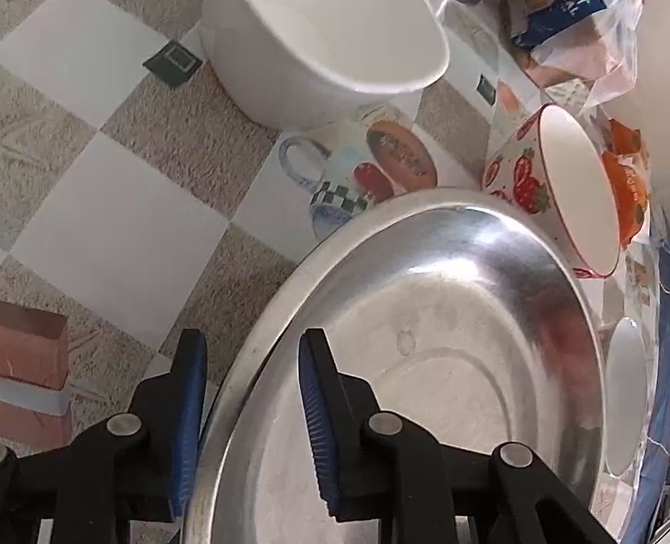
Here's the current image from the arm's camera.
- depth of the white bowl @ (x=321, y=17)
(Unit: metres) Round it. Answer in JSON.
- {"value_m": 0.22}
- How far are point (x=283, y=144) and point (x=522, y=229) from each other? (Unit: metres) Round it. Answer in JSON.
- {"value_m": 0.12}
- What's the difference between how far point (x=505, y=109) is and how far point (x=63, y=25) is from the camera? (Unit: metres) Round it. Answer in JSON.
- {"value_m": 0.18}
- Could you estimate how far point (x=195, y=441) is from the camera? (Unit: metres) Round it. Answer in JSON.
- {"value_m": 0.09}
